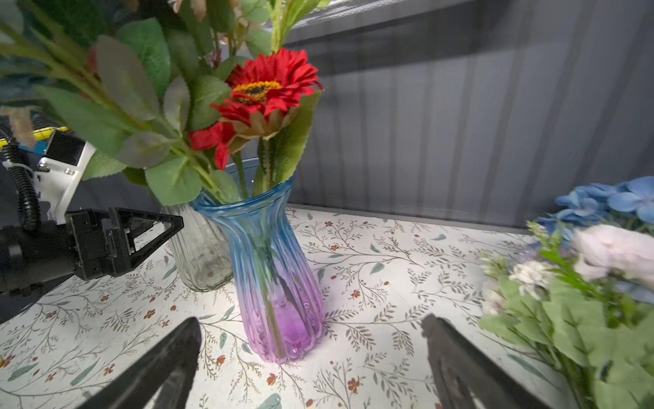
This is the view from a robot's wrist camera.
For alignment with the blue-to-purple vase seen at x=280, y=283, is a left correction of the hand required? yep
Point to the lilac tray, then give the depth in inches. not visible
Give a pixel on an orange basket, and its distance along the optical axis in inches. no orange basket in this image
